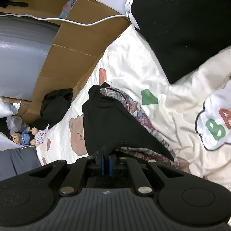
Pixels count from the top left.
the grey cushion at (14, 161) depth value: 71.8 cm
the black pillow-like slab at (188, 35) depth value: 18.1 cm
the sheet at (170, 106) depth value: 26.1 cm
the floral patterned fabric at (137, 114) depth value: 29.4 cm
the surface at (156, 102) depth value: 28.9 cm
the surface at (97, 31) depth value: 41.7 cm
